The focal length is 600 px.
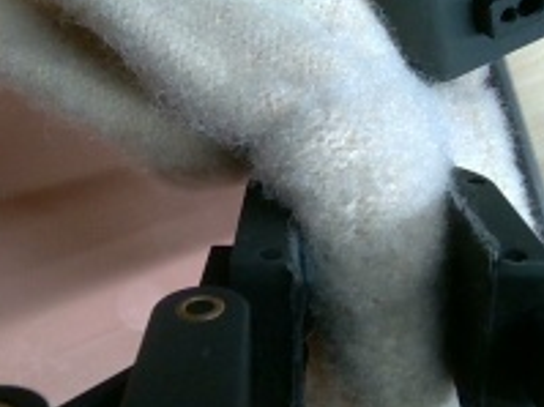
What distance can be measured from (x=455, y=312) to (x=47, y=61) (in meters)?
0.072

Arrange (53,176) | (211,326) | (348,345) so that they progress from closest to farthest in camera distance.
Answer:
(211,326), (348,345), (53,176)

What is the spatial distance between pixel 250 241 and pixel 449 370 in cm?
3.7

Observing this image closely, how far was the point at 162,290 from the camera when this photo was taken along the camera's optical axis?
7.82 inches

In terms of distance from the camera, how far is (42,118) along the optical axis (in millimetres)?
183

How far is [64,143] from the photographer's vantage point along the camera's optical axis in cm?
18.6

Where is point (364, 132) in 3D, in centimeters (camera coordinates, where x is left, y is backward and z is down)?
(-1.3, -8.3, -1.0)

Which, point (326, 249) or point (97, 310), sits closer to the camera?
point (326, 249)

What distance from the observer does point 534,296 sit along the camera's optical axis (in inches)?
2.82

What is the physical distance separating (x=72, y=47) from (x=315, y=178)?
42 mm

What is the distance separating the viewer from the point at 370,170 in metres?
0.083

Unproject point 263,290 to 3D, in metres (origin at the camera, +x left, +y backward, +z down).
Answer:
(0.001, -0.076, 0.011)

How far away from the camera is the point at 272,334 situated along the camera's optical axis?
78 mm

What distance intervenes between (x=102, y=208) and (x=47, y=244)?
0.064 ft

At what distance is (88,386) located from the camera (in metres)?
0.182

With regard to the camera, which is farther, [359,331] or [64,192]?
[64,192]

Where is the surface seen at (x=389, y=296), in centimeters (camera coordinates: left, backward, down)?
(-1.7, -8.5, 1.3)

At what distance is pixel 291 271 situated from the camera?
75 mm

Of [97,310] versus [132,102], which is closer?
[132,102]

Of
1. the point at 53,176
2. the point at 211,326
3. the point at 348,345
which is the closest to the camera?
the point at 211,326

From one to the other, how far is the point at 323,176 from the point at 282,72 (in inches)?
0.62

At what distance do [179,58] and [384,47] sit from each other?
4.3 cm

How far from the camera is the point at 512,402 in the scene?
0.257 feet
